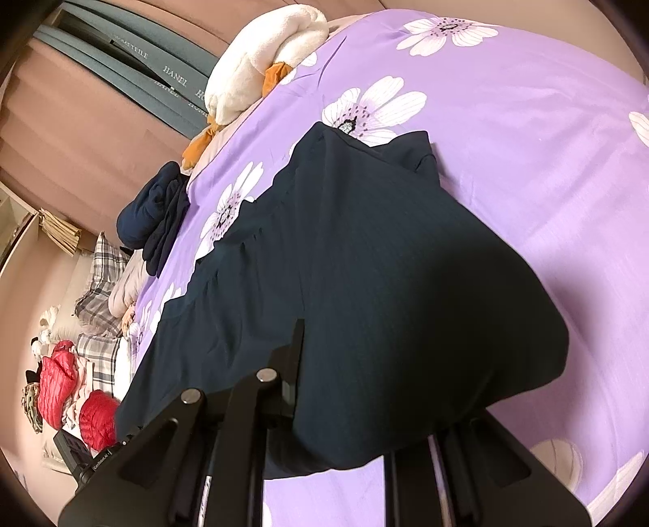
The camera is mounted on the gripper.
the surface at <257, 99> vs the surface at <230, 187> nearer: the surface at <230, 187>
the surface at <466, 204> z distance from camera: 14.9 centimeters
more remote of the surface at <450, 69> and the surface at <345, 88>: the surface at <345, 88>
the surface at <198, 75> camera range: 83.7 centimeters
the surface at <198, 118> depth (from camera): 102.5 centimeters
